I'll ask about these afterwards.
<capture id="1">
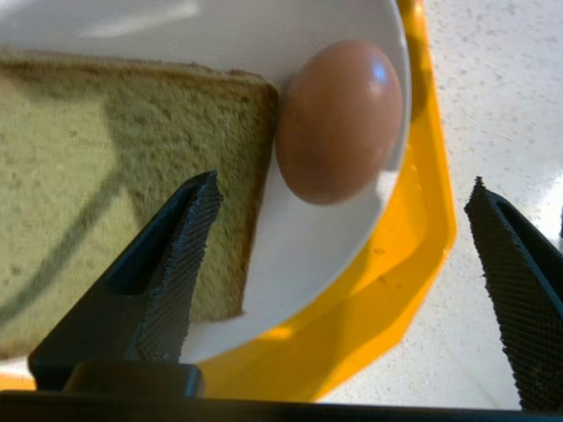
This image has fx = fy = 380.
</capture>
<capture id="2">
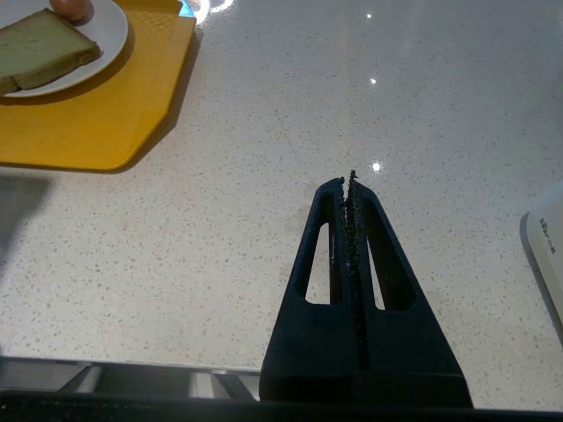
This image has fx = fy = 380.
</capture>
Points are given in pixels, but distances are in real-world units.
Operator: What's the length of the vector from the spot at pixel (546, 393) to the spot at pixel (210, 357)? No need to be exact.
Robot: 292 mm
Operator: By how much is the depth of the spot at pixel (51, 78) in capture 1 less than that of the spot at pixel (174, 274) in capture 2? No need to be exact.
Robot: 261 mm
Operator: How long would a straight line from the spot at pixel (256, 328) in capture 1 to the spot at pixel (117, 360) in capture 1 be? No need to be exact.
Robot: 139 mm
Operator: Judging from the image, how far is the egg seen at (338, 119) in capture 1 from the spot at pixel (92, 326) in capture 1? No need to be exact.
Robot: 86 mm
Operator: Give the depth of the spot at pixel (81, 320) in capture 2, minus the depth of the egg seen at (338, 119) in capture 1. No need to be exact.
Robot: 225 mm
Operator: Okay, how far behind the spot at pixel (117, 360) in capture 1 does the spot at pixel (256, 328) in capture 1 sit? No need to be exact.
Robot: 134 mm
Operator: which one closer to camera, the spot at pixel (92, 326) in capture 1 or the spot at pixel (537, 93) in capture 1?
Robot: the spot at pixel (92, 326) in capture 1
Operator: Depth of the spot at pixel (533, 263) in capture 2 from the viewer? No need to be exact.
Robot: 361 mm
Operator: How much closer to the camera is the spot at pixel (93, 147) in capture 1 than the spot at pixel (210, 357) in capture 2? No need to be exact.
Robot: 214 mm
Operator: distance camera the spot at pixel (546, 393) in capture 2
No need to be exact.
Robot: 305 mm
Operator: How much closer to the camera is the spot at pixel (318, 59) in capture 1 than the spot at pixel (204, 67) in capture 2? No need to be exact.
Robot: 378 mm
